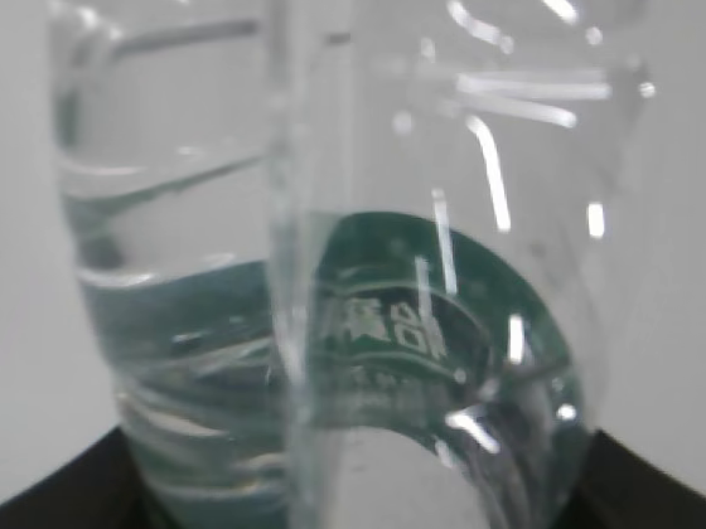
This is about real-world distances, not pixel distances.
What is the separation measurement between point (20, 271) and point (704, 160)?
0.288 m

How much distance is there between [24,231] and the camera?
26.6cm

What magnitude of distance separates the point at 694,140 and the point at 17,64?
0.286 meters

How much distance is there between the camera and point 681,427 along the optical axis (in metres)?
0.256

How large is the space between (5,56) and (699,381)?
0.321 metres

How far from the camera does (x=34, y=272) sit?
0.265 meters

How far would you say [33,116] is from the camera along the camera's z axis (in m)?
0.266

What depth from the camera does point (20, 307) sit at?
0.874 ft

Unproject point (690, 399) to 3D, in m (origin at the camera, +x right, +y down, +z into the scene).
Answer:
(0.137, 0.055, 0.256)

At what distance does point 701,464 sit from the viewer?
0.253m

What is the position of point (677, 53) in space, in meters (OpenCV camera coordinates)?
(0.134, -0.087, 0.254)

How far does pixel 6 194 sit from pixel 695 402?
30.0cm

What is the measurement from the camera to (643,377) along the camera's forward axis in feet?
0.851

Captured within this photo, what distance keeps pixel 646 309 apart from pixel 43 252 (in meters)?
0.254

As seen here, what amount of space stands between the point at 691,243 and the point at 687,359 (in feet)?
0.156

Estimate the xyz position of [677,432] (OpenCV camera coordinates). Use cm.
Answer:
(13.2, 6.8, 25.6)

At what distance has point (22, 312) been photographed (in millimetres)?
266

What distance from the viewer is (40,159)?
26.7 centimetres
